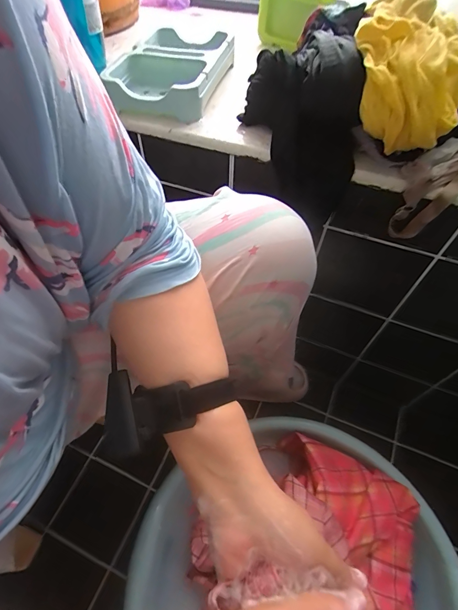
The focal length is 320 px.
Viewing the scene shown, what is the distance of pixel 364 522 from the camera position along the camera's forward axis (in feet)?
1.431

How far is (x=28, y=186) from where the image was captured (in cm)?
16.8

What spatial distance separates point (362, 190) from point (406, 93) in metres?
0.107

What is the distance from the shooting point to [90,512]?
2.094 ft

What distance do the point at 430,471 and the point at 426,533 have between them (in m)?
0.274

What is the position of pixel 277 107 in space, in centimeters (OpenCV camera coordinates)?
(5.7, -23.5, 40.9)

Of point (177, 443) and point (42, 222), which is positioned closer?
point (42, 222)

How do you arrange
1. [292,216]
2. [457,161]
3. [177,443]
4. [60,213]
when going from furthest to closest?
1. [457,161]
2. [292,216]
3. [177,443]
4. [60,213]

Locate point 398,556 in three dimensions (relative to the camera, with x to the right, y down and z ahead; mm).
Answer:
(234, 350, 442)

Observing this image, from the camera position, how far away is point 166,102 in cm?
45.3

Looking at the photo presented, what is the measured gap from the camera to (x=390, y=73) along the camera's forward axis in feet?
1.077

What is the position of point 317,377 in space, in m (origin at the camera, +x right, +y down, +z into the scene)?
(0.211, 0.180, 0.788)

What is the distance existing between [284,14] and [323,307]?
49.0 centimetres

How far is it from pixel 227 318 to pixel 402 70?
0.280 metres

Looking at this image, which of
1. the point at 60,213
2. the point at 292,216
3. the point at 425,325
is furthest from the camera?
the point at 425,325

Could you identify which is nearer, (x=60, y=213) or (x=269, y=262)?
(x=60, y=213)

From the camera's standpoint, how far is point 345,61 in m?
0.358

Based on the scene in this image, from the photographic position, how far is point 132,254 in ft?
0.822

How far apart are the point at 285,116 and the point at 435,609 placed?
66.5cm

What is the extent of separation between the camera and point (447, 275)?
0.467 m

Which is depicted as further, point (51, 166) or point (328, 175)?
point (328, 175)

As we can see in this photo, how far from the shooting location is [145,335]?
0.251 meters

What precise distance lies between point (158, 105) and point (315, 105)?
21.7cm
